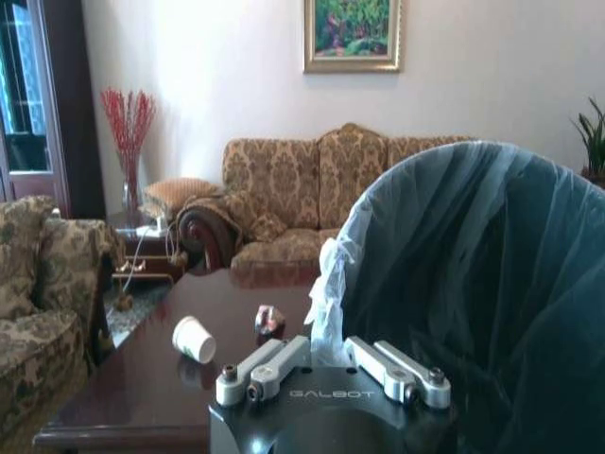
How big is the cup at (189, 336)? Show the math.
Actual span ~ 11.6 cm
Opposite edges: (176, 326), (213, 354)
Span in pixels = sqrt((213 - 176)**2 + (354 - 326)**2) = 46 px
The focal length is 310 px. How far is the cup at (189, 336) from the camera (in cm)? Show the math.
Distance from the camera = focal length * actual span / span in pixels = 310 * 11.6 / 46 = 78.2 cm
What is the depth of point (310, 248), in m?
1.864
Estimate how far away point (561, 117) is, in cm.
258.3
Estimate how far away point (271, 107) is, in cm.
258.7
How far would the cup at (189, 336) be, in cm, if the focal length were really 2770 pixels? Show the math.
Distance from the camera = focal length * actual span / span in pixels = 2770 * 11.6 / 46 = 698.5 cm
